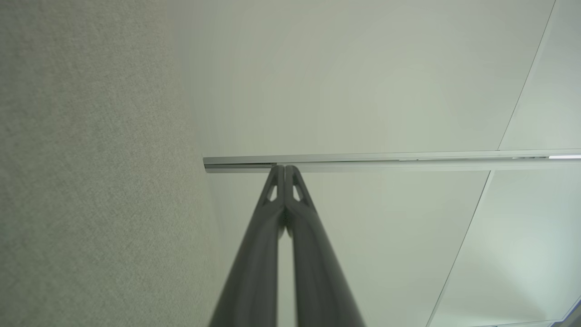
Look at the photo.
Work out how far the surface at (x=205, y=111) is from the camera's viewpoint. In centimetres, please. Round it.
69 centimetres
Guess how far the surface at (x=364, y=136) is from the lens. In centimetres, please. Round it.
72 centimetres
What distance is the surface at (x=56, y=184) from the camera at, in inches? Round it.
6 inches
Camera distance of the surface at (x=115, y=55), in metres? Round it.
0.20 metres
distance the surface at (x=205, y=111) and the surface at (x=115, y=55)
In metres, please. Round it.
0.50 metres
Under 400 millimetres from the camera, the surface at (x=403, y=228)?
no
